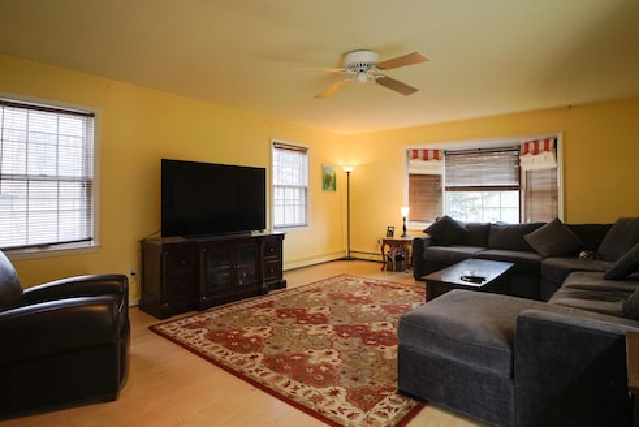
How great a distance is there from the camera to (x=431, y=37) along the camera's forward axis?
111 inches

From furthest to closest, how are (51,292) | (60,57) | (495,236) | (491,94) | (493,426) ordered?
(495,236)
(491,94)
(60,57)
(51,292)
(493,426)

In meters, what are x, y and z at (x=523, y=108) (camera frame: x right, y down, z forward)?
(2.84, -1.47, 5.16)

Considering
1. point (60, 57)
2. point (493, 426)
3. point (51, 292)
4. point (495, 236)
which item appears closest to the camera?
point (493, 426)

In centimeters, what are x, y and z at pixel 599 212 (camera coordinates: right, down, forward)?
(371, -1, 498)

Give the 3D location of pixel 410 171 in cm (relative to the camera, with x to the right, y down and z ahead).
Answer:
(159, -75, 642)

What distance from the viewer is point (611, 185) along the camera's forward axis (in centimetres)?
490

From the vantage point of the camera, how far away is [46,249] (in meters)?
3.26

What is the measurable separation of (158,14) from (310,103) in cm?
246

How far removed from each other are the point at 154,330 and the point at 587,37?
4331 millimetres

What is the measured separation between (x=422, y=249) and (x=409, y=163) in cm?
180

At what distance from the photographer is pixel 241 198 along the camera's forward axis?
4.56 m

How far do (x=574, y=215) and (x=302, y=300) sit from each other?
393 cm

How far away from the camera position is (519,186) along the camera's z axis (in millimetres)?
5650

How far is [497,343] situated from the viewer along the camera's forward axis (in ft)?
6.16

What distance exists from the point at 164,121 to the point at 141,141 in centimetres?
38

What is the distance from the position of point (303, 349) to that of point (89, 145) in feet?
9.59

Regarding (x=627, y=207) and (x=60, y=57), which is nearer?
(x=60, y=57)

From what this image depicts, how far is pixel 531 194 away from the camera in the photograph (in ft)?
18.2

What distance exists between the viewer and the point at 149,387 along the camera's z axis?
229 cm

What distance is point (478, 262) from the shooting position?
421 centimetres

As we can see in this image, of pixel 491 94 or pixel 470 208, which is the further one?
pixel 470 208

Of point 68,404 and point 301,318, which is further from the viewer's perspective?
point 301,318
